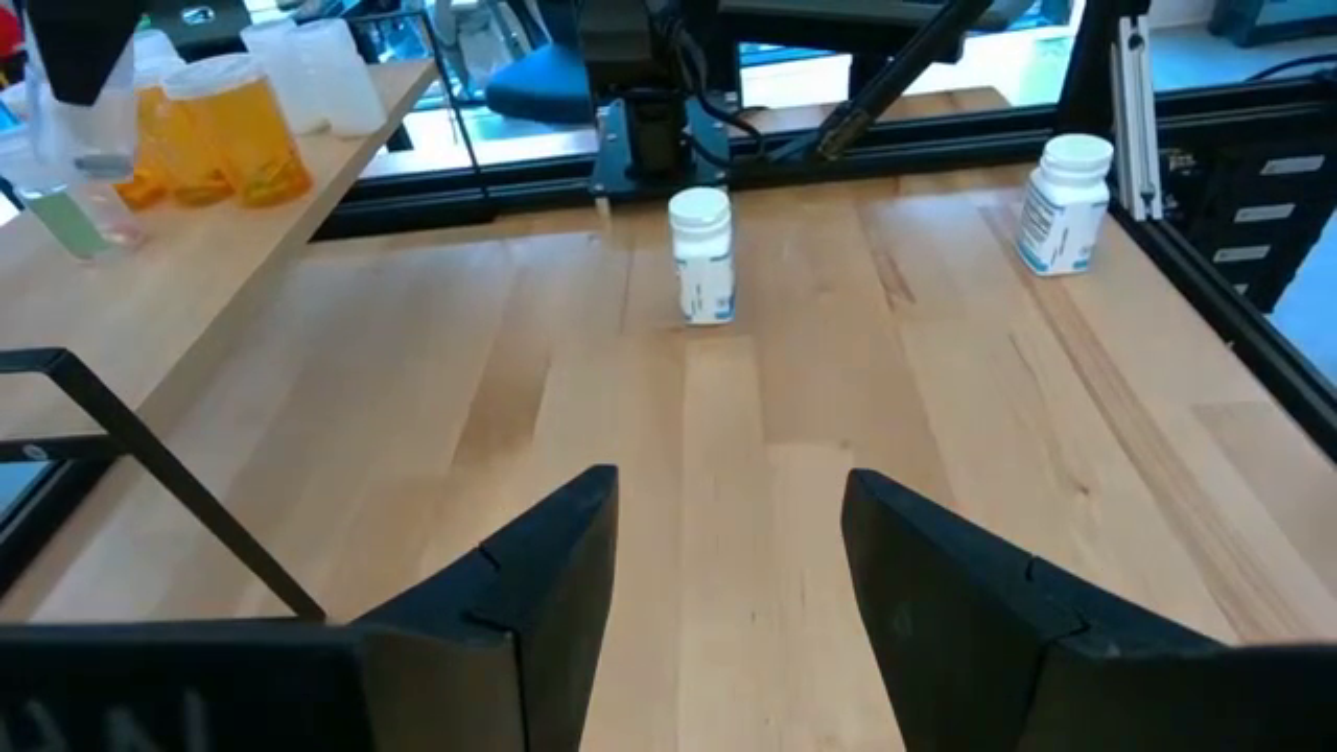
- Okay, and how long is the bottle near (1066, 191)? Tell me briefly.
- close to 9.1 cm
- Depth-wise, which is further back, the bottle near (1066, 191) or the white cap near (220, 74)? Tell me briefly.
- The bottle is the more distant one.
